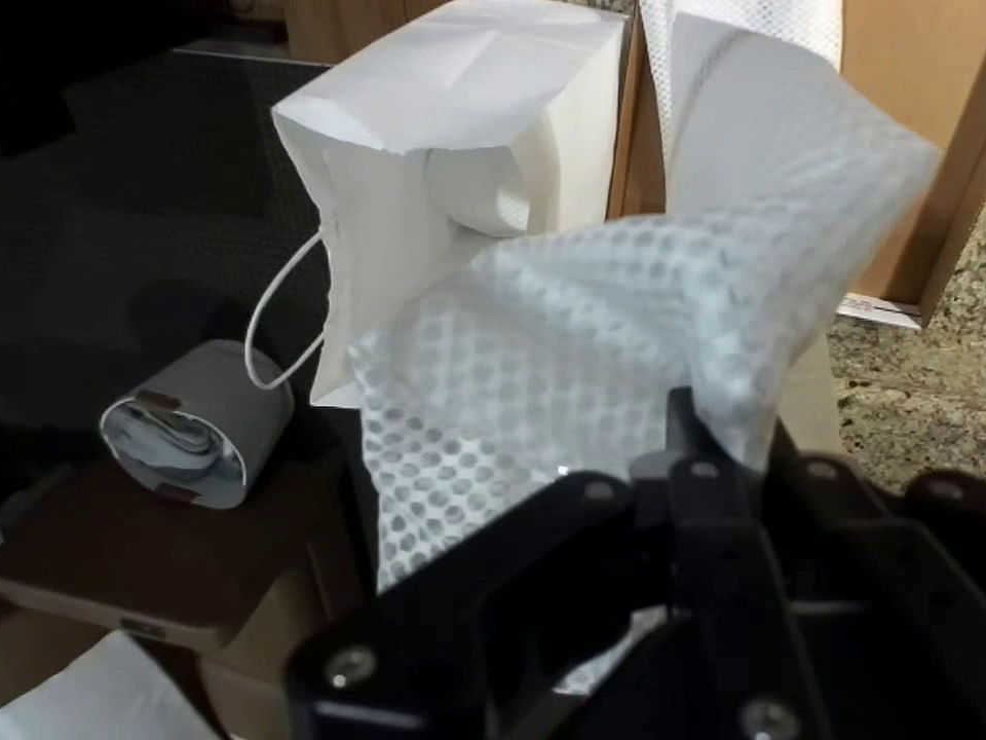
**How far back from the lens is the basket at (x=205, y=410)?**
1.89 m

**Determine the physical width of the basket at (x=205, y=410).**
0.49 m

